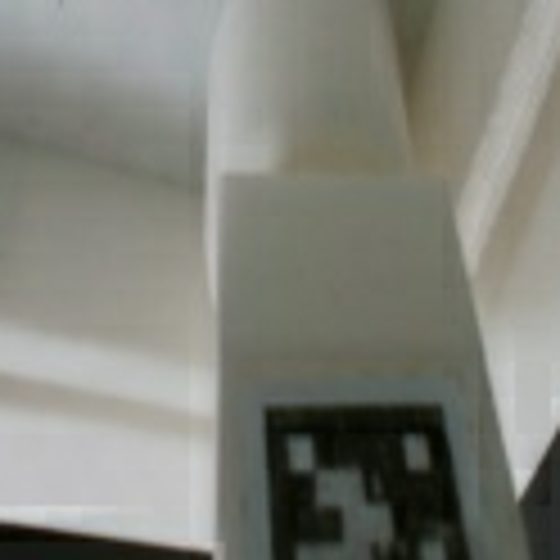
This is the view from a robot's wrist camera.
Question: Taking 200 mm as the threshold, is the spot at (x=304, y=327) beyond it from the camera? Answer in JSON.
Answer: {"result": false}

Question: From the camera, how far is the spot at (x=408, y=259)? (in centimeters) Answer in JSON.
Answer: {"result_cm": 9.3}

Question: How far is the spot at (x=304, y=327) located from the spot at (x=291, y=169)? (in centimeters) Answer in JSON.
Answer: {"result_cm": 2.1}

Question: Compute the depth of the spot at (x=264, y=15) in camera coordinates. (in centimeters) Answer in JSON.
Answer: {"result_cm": 11.7}

